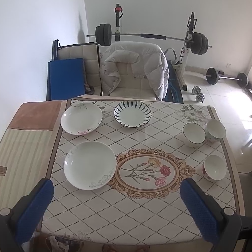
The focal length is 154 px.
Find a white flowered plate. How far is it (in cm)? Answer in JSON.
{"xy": [81, 118], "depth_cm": 74.5}
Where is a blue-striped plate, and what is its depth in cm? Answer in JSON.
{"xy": [132, 114], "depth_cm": 74.7}
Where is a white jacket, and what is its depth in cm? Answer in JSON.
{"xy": [135, 70], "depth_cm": 118.2}
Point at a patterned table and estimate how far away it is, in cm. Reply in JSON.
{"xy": [135, 213], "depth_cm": 47.7}
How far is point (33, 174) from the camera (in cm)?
56.9
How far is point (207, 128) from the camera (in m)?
0.614
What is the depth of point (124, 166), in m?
0.589
